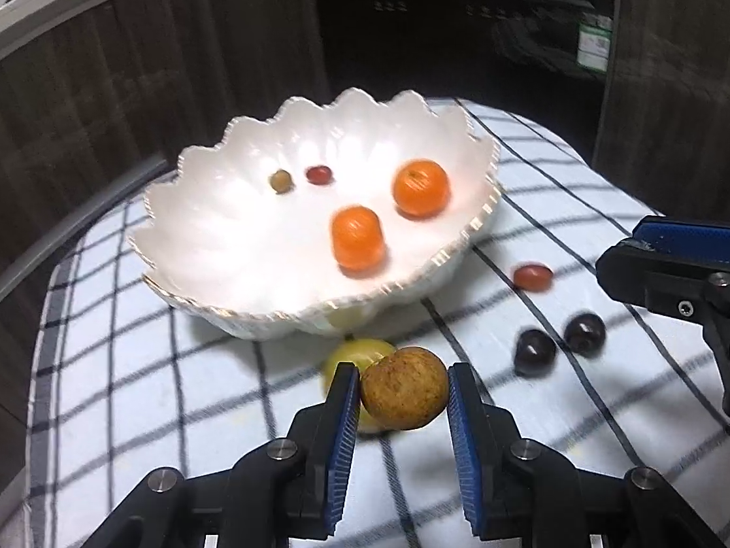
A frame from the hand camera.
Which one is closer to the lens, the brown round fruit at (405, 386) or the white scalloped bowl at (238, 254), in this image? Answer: That would be the brown round fruit.
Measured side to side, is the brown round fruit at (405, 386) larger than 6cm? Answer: no
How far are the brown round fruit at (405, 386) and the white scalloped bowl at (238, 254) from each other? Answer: Just about 25.0cm.
